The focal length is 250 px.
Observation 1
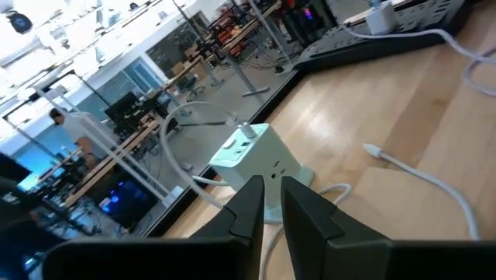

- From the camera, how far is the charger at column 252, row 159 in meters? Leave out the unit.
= 0.26
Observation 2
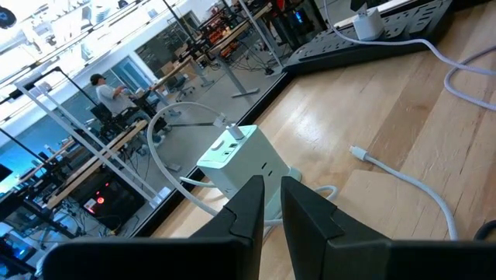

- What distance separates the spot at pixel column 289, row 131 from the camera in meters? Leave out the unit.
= 0.40
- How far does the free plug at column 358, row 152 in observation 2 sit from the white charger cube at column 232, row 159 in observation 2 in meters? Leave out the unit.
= 0.13
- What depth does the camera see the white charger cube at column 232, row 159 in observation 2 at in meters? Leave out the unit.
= 0.25
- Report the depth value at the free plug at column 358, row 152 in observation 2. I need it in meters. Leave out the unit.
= 0.27
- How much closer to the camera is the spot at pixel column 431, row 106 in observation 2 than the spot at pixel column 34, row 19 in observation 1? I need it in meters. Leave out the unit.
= 3.14
